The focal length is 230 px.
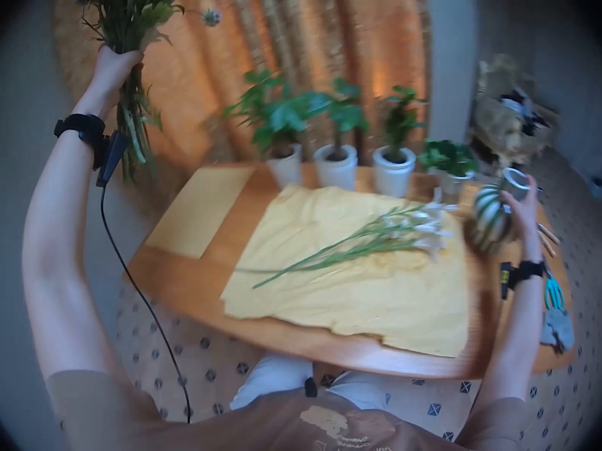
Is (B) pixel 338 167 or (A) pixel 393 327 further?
(B) pixel 338 167

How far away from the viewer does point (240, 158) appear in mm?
1128

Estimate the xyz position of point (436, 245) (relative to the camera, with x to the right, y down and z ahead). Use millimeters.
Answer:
(291, 42, 436)

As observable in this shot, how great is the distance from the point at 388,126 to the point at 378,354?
0.494 meters

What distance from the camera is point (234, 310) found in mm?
453

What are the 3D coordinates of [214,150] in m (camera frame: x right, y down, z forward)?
(-0.424, -0.370, 1.036)

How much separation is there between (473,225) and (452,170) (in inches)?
6.32

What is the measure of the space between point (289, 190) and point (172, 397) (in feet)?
4.471

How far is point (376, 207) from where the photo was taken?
0.536 metres

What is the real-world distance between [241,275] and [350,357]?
307mm

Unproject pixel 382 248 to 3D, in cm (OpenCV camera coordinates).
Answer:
(17.9, 5.0, 49.0)

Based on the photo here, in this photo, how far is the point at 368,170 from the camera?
642 mm

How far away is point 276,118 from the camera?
444mm

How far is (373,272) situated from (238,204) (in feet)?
1.487

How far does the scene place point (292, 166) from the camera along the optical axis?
0.631 m

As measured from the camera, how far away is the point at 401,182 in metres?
0.568

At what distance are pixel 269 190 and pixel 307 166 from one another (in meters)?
0.149

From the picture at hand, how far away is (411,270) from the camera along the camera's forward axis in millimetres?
451

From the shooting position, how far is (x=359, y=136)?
1.209 m

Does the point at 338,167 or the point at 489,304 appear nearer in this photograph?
the point at 489,304
